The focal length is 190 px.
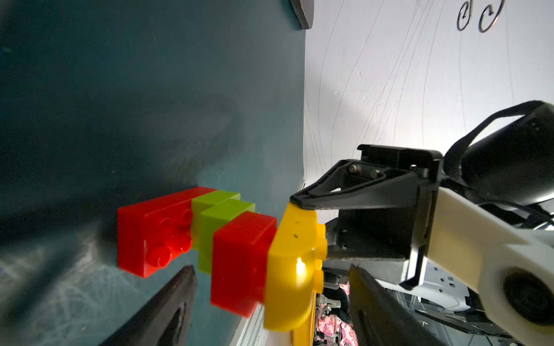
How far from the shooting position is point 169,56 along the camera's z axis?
118 millimetres

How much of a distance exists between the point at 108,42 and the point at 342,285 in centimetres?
74.6

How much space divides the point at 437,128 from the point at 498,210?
1.625 feet

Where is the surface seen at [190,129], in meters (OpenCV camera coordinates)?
(-0.061, -0.026, 0.141)

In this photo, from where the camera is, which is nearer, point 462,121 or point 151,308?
point 151,308

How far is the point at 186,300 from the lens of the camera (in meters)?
0.09

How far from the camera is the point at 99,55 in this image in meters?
0.08

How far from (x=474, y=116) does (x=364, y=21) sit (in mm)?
374

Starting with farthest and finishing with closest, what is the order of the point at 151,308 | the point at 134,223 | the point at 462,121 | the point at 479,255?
the point at 462,121
the point at 479,255
the point at 134,223
the point at 151,308

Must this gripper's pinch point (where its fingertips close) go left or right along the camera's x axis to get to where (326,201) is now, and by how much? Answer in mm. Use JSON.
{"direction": "right", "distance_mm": 34}

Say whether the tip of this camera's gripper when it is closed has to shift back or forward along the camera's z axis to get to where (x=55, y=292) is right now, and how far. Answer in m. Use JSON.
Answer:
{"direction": "back", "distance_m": 0.018}

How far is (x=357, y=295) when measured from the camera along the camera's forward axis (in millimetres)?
85

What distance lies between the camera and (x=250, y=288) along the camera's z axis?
3.09 inches

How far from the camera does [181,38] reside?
126mm

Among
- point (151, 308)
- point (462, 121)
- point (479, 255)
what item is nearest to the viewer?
point (151, 308)

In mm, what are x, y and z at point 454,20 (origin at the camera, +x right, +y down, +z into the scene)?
(437, -335, 468)

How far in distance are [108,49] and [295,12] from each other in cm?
40.0

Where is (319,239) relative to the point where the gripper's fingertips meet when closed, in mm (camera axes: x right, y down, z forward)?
(23, -16, 5)

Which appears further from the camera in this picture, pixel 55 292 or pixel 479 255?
pixel 479 255

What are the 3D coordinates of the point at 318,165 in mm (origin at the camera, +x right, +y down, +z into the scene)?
(148, -6, 654)

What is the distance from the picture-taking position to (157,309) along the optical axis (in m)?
0.07

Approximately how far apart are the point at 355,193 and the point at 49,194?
0.496 ft

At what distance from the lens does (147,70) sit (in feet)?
0.35

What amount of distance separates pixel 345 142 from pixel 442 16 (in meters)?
0.36

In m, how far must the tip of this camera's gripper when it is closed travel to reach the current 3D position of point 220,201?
0.05

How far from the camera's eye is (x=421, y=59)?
50.5 cm

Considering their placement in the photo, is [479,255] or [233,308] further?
[479,255]
